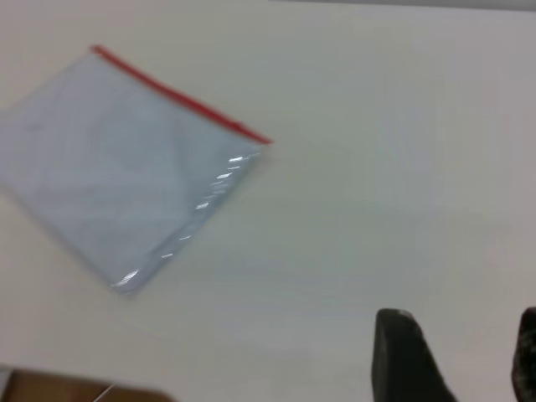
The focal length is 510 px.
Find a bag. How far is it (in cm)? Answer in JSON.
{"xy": [118, 167], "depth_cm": 59.6}
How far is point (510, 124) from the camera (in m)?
0.592
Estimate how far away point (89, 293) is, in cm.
52.1
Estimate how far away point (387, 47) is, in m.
0.671
